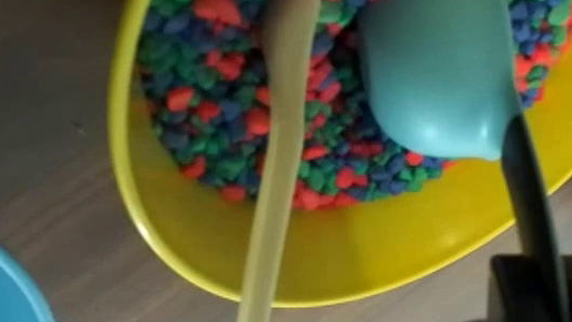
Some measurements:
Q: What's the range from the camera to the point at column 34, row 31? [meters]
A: approximately 0.215 m
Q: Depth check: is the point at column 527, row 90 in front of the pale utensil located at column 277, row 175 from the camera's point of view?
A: no
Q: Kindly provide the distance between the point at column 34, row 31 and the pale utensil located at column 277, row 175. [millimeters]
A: approximately 76 mm
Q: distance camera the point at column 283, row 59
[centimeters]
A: approximately 19.2 cm
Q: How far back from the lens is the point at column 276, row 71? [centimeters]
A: approximately 19.4 cm
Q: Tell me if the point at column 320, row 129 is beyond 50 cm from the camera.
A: no
